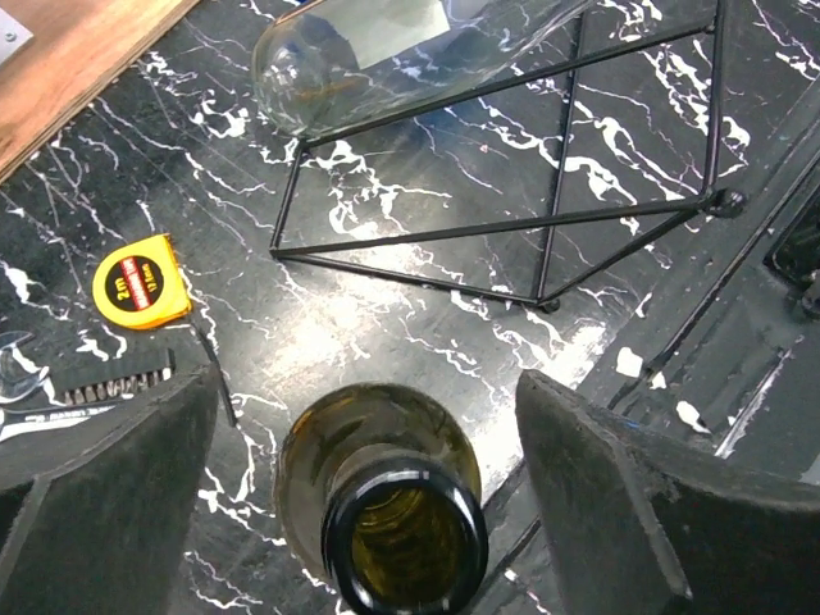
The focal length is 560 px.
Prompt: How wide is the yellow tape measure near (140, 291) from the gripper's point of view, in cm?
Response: about 5.8 centimetres

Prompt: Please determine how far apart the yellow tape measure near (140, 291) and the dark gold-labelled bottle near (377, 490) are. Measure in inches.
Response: about 12.6 inches

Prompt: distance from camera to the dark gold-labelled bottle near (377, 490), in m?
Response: about 0.092 metres

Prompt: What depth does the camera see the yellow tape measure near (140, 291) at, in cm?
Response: about 36.9 centimetres

